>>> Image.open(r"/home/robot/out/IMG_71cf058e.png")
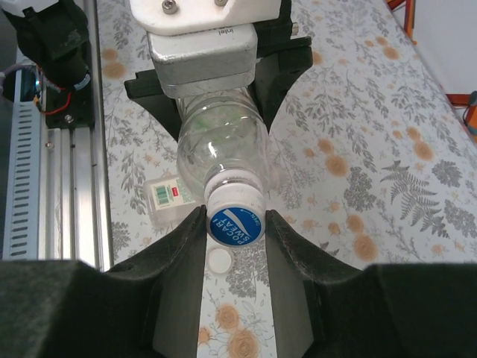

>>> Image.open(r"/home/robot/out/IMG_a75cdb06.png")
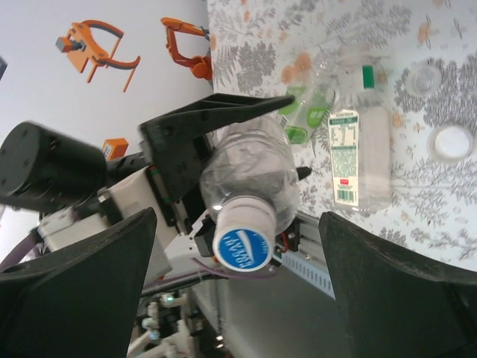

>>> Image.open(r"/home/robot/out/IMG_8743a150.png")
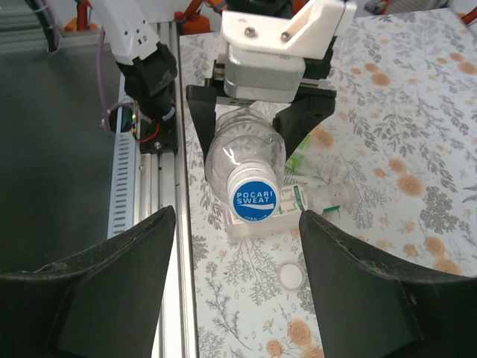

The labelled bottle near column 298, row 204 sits 42.9 cm from the camera.
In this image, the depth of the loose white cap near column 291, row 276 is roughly 43.0 cm.
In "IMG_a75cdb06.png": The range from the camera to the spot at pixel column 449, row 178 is 31.4 cm.
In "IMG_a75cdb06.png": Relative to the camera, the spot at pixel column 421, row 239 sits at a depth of 35.1 cm.
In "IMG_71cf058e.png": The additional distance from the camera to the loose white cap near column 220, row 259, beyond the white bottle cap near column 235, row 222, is 28.3 cm.
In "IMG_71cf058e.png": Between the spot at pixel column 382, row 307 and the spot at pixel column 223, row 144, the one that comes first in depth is the spot at pixel column 382, row 307.
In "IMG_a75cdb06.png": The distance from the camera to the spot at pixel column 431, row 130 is 32.2 cm.
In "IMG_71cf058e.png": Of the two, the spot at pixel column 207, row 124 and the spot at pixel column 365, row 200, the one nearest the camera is the spot at pixel column 207, row 124.
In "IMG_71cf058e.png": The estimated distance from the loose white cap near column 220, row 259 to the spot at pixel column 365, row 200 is 26.6 cm.
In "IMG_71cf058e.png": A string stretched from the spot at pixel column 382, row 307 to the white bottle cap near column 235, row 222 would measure 10.2 cm.
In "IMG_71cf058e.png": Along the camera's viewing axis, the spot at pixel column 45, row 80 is 47.9 cm out.
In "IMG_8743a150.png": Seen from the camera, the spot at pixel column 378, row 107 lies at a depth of 59.3 cm.
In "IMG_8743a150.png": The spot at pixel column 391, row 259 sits 8.4 cm from the camera.
